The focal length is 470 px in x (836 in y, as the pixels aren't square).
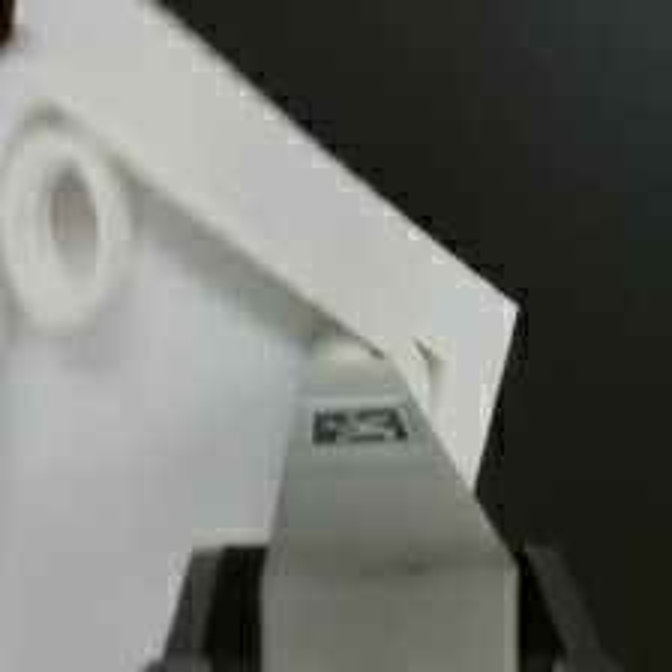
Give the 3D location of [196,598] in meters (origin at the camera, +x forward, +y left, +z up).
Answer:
(0.077, 0.024, -0.025)

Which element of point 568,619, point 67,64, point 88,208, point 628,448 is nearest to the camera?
point 568,619

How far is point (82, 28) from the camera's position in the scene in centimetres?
14.5

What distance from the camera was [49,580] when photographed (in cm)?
18.9

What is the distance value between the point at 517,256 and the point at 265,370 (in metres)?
0.11

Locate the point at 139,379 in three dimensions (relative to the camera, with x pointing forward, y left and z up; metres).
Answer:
(0.184, 0.078, -0.011)

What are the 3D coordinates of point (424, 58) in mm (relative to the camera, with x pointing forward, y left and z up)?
(185, -33, 60)

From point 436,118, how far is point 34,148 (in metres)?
0.14

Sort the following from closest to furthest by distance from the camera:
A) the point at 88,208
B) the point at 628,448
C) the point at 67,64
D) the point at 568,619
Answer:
the point at 568,619 < the point at 67,64 < the point at 88,208 < the point at 628,448

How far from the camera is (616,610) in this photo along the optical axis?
21.9 cm

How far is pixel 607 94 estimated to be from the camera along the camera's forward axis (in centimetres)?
19.4

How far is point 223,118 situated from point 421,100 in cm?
7.8

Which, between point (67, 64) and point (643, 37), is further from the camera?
point (643, 37)

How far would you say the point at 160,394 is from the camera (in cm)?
18.6

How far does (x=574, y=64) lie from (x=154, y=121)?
0.16 metres

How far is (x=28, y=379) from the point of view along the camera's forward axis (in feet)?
0.59

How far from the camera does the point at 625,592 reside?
219 mm

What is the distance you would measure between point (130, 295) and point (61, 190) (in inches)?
1.23

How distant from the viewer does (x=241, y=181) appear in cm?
15.5

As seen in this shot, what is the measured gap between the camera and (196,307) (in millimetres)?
184

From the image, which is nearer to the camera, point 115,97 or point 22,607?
point 115,97

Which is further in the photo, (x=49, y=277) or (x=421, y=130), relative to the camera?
(x=421, y=130)
